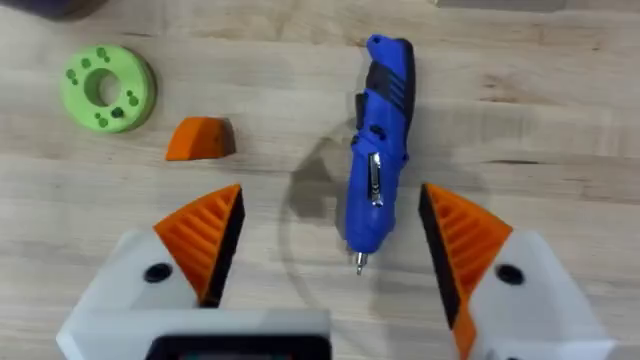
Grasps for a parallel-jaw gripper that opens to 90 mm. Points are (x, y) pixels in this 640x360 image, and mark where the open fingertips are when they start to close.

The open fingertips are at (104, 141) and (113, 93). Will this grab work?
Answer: Yes

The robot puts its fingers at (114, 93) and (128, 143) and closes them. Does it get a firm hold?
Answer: Yes

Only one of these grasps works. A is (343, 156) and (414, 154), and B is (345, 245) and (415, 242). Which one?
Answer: A

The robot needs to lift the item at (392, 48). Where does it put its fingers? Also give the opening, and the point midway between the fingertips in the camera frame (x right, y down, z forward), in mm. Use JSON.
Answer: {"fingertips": [[339, 143], [418, 150]], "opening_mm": 77, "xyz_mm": [53, -27, 357]}

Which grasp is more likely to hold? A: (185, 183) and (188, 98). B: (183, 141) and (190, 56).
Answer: A

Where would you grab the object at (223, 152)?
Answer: [[175, 183], [211, 101]]

